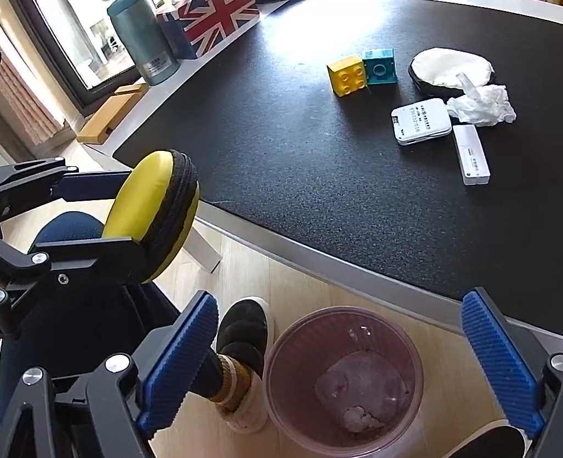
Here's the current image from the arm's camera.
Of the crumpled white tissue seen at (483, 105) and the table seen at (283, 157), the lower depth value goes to the crumpled white tissue.
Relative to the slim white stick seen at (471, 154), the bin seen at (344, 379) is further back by 35.0 centimetres.
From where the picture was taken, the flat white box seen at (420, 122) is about 24.5 centimetres away.
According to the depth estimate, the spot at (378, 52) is 28.7 centimetres from the camera.
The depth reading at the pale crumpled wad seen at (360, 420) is 50.7 centimetres.
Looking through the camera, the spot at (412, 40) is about 33.9 centimetres away.
